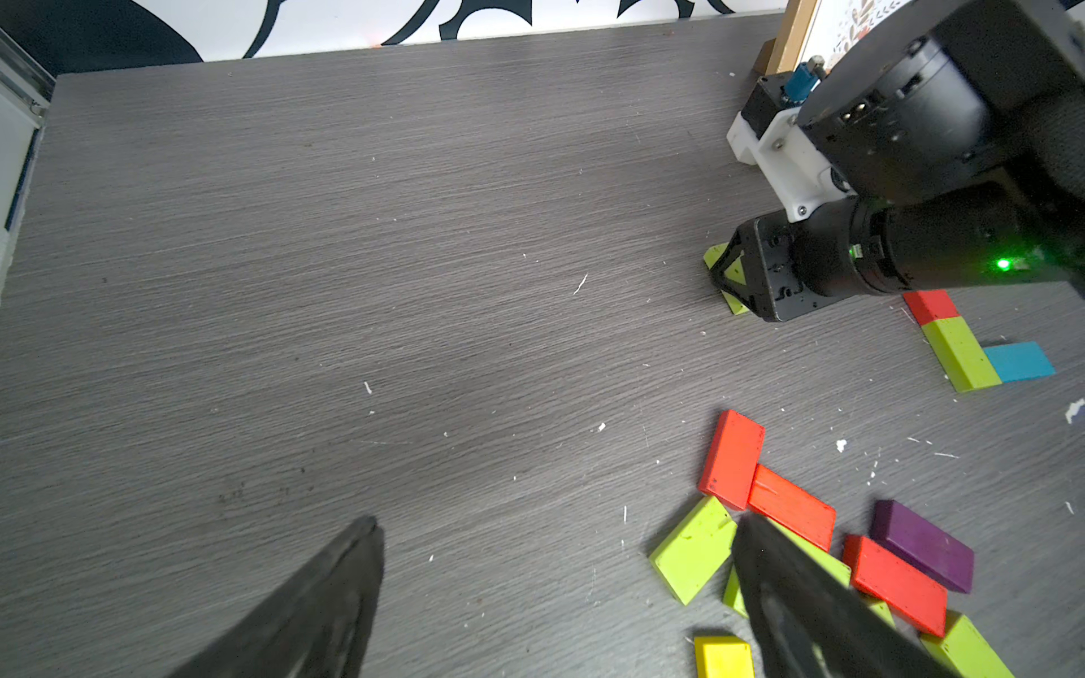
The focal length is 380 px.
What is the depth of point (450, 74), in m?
0.43
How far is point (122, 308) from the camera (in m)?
0.29
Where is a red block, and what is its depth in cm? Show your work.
Location: (883, 575)
Endpoints: (885, 601), (909, 565)
Size in pixels = √((909 - 885)² + (601 - 565)²) = 43 px
True size ≈ 2.9 cm
Depth = focal length · true size / size in pixels = 380 · 2.9 / 43 = 25.6 cm
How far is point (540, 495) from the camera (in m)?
0.26
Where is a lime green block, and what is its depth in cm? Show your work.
Location: (691, 554)
Endpoints: (666, 582), (728, 514)
Size in pixels = √((728 - 666)² + (582 - 514)²) = 92 px
True size ≈ 5.9 cm
Depth = focal length · true size / size in pixels = 380 · 5.9 / 92 = 24.4 cm
